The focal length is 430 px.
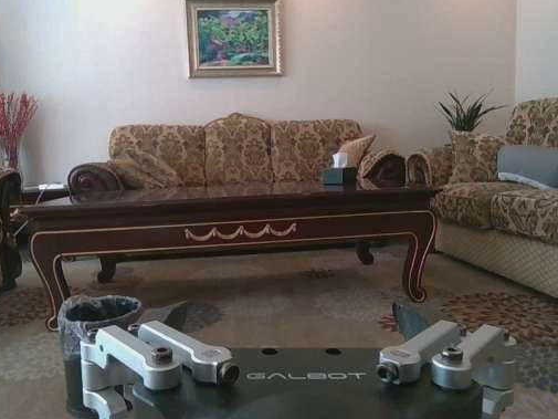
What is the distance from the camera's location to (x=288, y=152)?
3487mm

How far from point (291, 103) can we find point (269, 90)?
0.223 m

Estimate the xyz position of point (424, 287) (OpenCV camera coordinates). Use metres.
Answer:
(0.697, 0.376, 2.081)

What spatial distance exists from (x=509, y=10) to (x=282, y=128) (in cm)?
242.2

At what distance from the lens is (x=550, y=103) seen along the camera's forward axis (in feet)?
8.354

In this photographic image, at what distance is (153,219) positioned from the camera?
5.610ft

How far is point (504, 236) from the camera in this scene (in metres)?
2.045

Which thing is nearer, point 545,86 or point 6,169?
point 6,169

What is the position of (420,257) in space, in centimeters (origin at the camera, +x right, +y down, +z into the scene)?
(61.1, 20.6, 188.2)

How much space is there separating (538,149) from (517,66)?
7.191ft

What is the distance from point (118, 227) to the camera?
1698mm

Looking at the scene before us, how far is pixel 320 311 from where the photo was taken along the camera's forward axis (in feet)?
6.052

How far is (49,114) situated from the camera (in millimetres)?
3540

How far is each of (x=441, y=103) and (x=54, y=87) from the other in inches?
132.47

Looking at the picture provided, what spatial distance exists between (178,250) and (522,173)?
1.802m

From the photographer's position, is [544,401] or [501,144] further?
[501,144]

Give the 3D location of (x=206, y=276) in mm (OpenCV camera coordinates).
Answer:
(-413, 381, 2440)

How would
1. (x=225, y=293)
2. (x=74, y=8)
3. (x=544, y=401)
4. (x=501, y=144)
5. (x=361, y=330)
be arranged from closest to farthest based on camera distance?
1. (x=544, y=401)
2. (x=361, y=330)
3. (x=225, y=293)
4. (x=501, y=144)
5. (x=74, y=8)

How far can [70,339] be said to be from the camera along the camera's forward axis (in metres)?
1.089

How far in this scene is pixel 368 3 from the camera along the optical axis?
12.381 feet

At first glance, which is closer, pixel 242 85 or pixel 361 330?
pixel 361 330

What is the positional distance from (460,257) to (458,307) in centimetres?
70.5

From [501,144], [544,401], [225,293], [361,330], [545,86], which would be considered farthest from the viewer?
[545,86]
